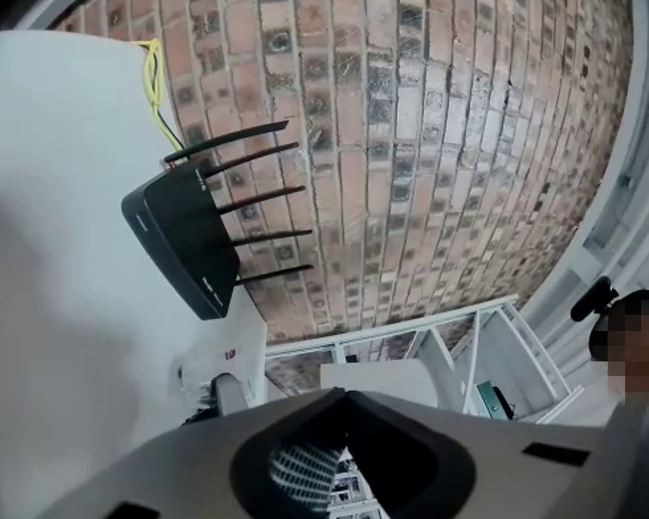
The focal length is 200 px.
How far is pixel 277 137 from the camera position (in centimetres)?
43.3

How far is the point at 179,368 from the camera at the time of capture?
0.939ft

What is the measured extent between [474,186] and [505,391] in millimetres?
1287

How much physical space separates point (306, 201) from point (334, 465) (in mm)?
537

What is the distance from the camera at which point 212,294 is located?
1.249 feet

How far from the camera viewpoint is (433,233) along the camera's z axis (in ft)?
2.13

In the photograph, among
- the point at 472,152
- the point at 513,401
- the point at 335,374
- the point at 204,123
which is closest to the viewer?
the point at 335,374

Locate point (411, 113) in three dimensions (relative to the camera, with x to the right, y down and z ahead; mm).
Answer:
(201, -367, 417)

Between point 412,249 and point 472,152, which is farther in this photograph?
point 412,249

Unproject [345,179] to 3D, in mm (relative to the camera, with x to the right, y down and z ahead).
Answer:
(51, -211, 513)

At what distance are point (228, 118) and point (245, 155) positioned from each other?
0.09 metres

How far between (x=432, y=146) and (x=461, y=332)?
1.36 meters

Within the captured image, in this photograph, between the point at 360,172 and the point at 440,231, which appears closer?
the point at 360,172

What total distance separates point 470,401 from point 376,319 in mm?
579

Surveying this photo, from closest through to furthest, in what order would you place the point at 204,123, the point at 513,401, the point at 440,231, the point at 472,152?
the point at 204,123 → the point at 472,152 → the point at 440,231 → the point at 513,401

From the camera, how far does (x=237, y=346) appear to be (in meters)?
0.53

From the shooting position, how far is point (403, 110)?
1.357 feet

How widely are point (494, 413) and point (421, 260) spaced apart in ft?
2.59

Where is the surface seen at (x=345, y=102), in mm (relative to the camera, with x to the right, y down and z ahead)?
(38, -356, 400)

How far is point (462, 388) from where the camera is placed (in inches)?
25.32

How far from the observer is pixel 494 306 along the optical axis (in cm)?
91.4

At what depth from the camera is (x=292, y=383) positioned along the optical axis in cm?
133.3

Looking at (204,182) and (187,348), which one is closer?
(187,348)
